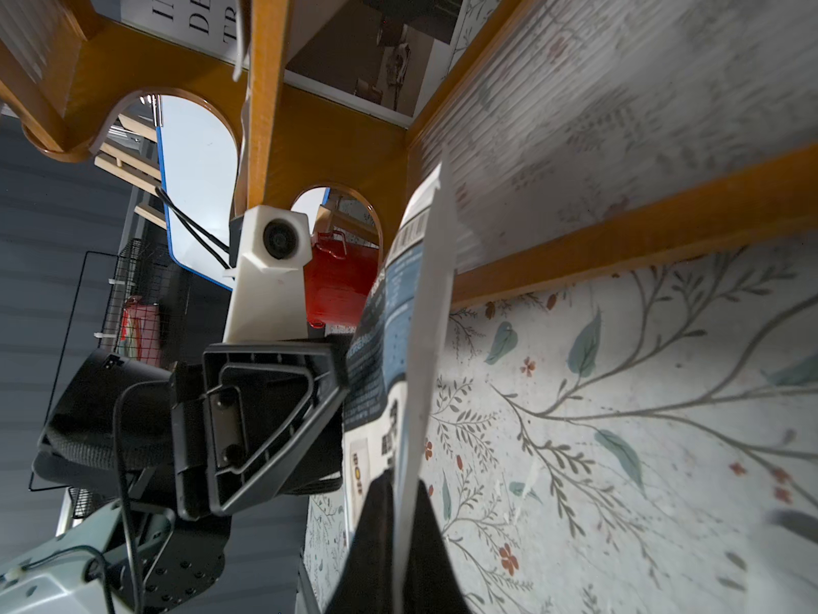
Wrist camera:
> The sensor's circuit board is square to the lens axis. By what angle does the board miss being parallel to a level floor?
Approximately 65 degrees
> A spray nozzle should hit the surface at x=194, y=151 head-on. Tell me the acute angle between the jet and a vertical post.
Approximately 76 degrees
